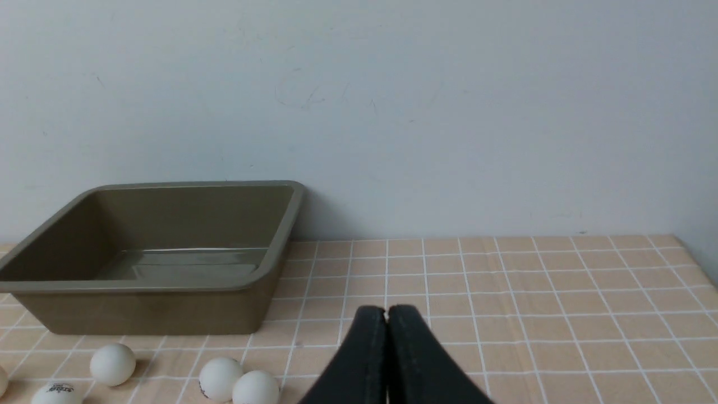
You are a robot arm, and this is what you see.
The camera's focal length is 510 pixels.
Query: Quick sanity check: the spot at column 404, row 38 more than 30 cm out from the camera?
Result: yes
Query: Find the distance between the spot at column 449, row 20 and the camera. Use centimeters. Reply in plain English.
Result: Roughly 54.5 cm.
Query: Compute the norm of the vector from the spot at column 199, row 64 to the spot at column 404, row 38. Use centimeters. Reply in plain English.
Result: About 23.9 cm, straight-line.
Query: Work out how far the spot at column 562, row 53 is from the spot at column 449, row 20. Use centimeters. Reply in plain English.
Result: ~12.9 cm
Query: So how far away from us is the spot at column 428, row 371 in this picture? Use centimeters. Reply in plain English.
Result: The spot at column 428, row 371 sits about 8.5 cm away.
